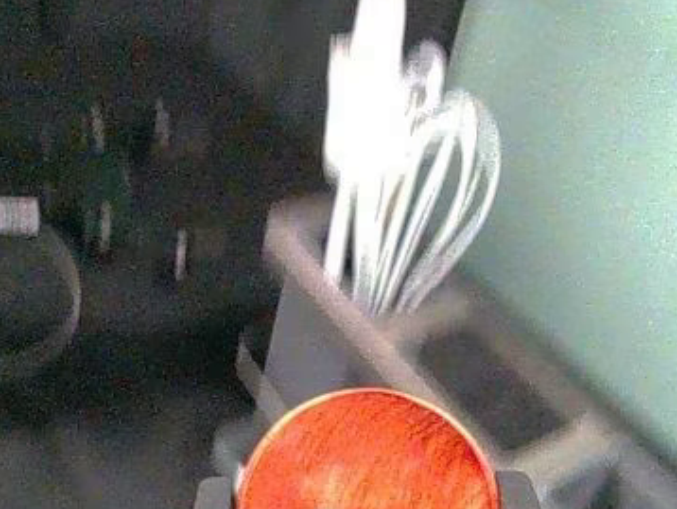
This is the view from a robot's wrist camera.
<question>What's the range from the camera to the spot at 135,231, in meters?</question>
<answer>about 0.408 meters</answer>
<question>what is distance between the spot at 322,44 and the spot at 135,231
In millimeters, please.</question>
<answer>about 575 millimeters</answer>
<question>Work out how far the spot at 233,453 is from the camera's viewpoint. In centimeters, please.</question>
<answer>about 40.5 centimeters</answer>
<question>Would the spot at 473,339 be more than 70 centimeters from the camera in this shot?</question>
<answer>nope</answer>
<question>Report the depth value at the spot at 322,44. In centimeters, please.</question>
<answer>about 91.8 centimeters</answer>
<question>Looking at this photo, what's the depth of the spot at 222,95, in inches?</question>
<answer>about 29.7 inches</answer>
